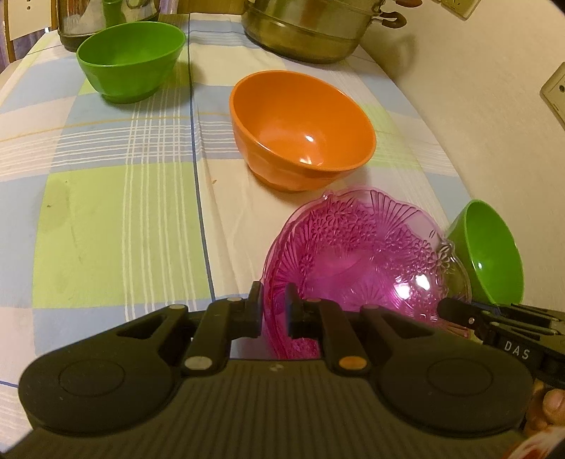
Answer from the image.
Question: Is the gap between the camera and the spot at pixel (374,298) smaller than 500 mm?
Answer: yep

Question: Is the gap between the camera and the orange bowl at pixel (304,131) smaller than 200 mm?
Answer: nope

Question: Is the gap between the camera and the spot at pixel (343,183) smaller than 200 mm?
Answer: nope

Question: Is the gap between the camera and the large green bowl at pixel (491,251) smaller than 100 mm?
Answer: nope

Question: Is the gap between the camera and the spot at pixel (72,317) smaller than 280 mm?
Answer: yep

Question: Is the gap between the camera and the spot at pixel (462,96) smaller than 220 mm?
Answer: nope

